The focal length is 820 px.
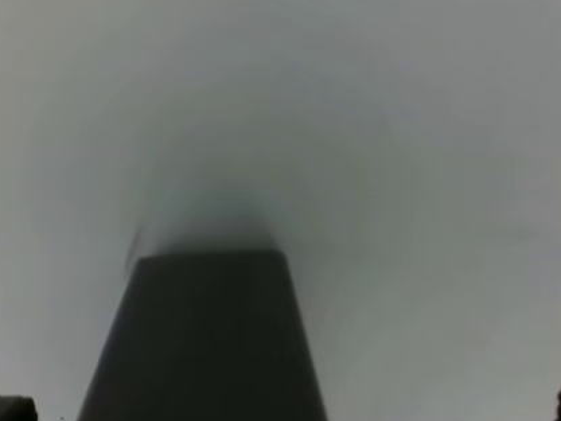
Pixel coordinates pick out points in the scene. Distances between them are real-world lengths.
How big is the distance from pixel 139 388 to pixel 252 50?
8.1cm

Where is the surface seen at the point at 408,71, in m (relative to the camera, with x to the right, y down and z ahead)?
(0.027, -0.029, 0.172)

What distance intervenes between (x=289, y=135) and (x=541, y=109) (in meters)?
0.054

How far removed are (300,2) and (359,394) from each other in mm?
90

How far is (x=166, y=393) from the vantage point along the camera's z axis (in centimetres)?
11.1

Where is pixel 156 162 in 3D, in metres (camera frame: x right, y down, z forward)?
(-0.026, -0.010, 0.173)

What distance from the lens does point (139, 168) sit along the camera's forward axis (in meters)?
0.173

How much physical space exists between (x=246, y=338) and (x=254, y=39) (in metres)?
0.067

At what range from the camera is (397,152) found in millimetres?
177

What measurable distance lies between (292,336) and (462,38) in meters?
0.077

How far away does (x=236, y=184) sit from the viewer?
17.6 centimetres

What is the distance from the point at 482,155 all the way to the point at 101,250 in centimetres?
8.5

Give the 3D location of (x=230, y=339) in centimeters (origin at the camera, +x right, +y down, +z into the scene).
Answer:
(-0.8, 2.0, 13.0)

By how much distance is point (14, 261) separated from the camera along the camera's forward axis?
17.6 cm

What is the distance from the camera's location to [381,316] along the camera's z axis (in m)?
0.187

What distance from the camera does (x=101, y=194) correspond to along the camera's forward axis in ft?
0.570

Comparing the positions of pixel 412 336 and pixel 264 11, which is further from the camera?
pixel 412 336

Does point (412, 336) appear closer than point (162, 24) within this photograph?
No

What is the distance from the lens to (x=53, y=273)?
0.582 ft

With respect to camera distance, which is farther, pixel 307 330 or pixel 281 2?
pixel 307 330

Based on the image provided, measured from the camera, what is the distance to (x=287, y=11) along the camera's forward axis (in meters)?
0.167
